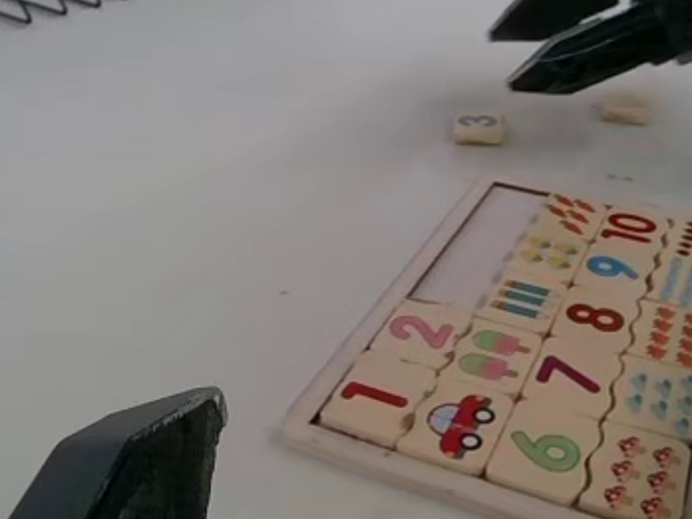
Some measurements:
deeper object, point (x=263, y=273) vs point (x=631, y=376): point (x=263, y=273)
